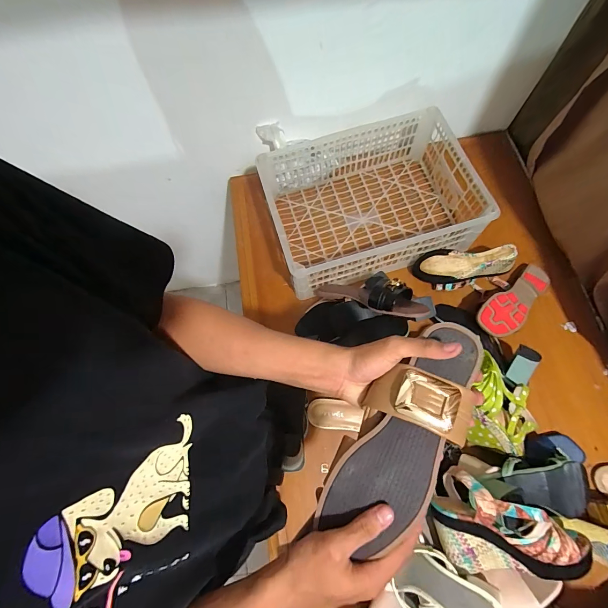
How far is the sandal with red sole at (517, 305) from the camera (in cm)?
68.6
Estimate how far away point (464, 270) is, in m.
0.682
